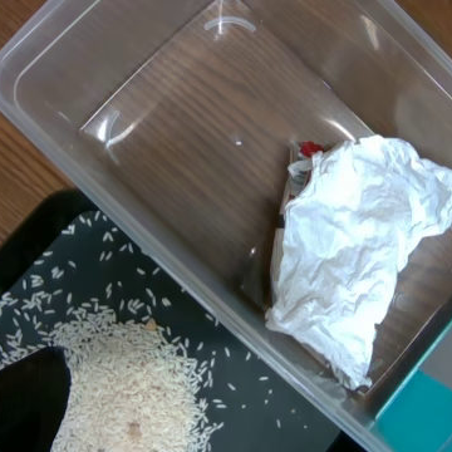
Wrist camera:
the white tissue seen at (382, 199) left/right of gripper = Right.
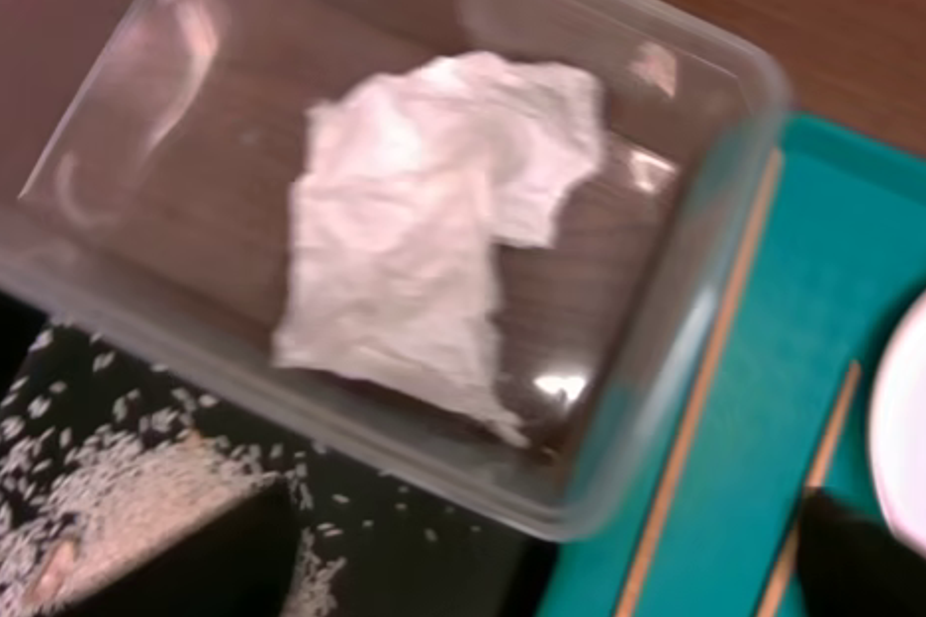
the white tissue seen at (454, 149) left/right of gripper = Left.
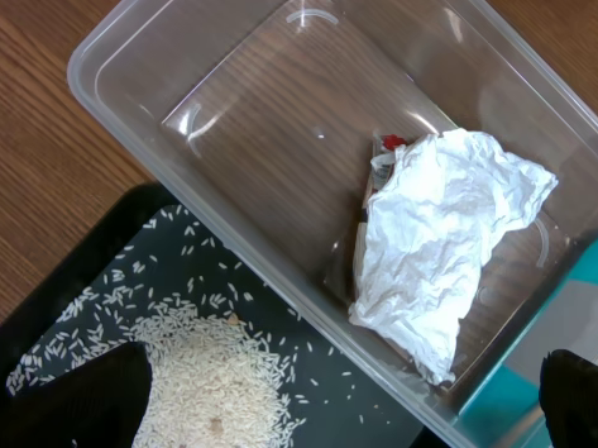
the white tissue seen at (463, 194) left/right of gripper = Right.
